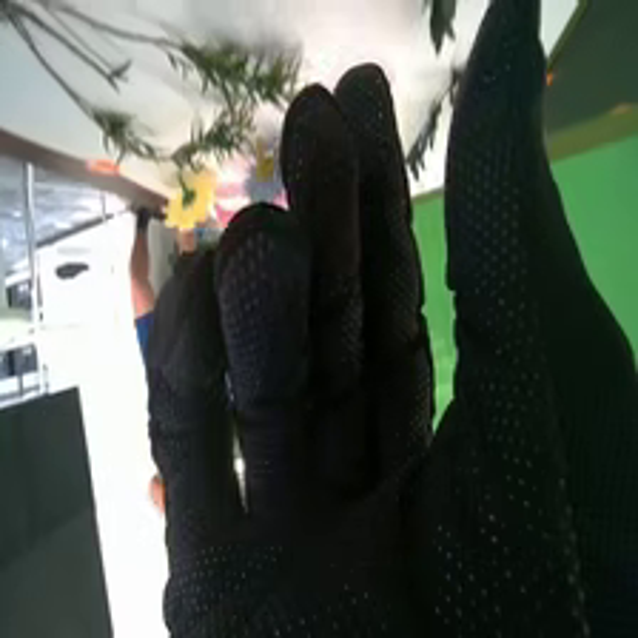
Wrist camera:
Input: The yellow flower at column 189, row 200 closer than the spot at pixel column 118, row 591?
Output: Yes
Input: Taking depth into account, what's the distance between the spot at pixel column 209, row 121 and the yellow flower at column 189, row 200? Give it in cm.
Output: 7.5 cm
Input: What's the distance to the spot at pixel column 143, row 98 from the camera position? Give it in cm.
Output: 17.0 cm
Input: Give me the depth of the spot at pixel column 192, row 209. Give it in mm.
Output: 263 mm
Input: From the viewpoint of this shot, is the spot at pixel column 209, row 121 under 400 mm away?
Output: Yes
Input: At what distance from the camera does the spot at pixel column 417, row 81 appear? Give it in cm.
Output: 21.2 cm
